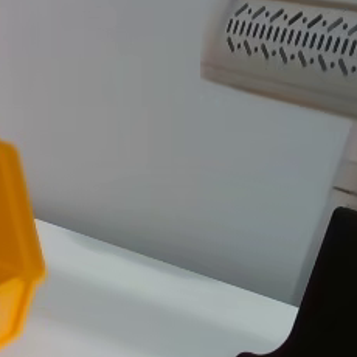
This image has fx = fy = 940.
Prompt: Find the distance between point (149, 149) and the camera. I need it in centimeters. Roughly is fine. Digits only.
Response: 81

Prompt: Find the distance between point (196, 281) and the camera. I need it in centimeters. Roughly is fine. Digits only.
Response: 75

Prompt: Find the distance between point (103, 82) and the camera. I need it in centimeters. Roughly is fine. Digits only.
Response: 81

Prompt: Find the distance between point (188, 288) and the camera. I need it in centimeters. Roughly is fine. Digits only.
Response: 73

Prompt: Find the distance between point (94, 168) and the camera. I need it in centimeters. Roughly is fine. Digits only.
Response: 82

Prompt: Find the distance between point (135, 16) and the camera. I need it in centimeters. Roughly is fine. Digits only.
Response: 79

